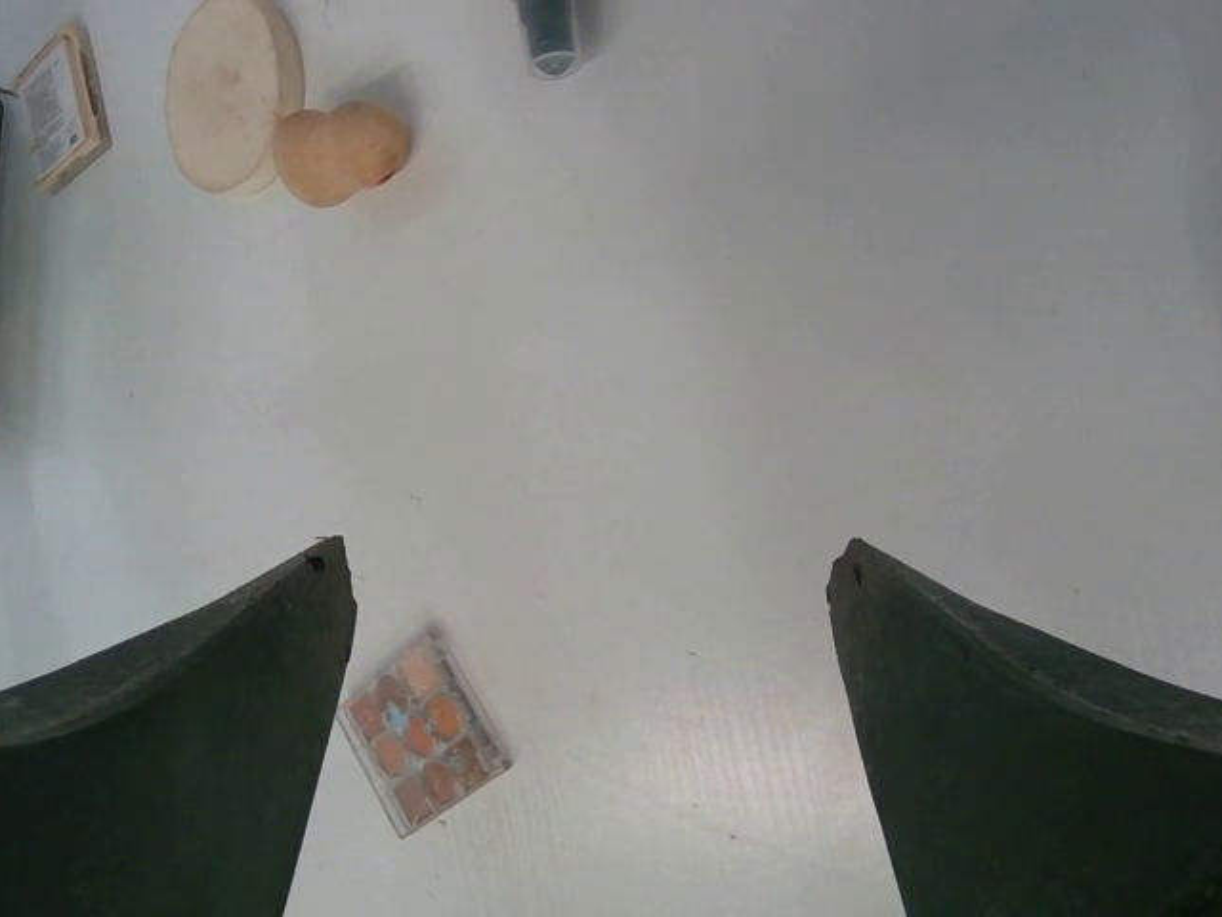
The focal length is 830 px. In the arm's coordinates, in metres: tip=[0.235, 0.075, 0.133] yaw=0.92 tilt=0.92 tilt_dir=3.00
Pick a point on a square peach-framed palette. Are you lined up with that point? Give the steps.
Square peach-framed palette: pixel (428, 746)
Where the gripper would land if lowered vertically: (816, 470)
Gap right in the image ~ -0.160 m
Gap up in the image ~ -0.130 m
Image right, in the arm's axes = (cos(yaw), sin(yaw)) = (cos(0.92), sin(0.92)) = (0.606, 0.796)
Image up, in the arm's axes = (-sin(yaw), cos(yaw)) = (-0.796, 0.606)
Move = gap right * image right + gap up * image up = -0.160 * (0.606, 0.796) + (-0.130) * (-0.796, 0.606) = (0.007, -0.206) m
Target = tip + move = (0.235, 0.075) + (0.007, -0.206) = (0.242, -0.131) m
Length of the move = sqrt(0.007**2 + (-0.206)**2) = 0.206 m
Lined up (within 0.02 m)? 0.206 >= 0.02, so no
